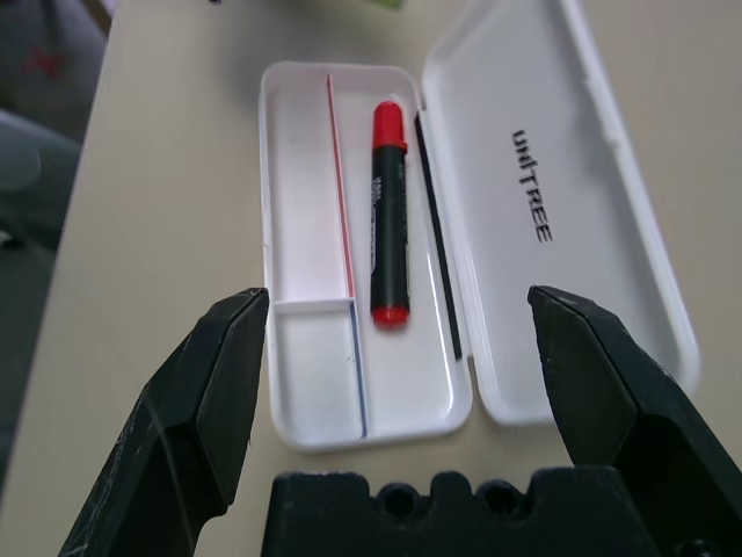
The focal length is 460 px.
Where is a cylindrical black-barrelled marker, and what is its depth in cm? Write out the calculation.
Location: (391, 222)
Endpoints: (372, 215), (406, 215)
Size in the image = 406 - 372 = 34 px
True size ≈ 1.7 cm
Distance = focal length · true size / size in the image = 460 · 1.7 / 34 = 23.0 cm
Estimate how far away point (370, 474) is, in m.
0.198
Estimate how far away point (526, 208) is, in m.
0.196
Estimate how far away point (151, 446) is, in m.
0.075
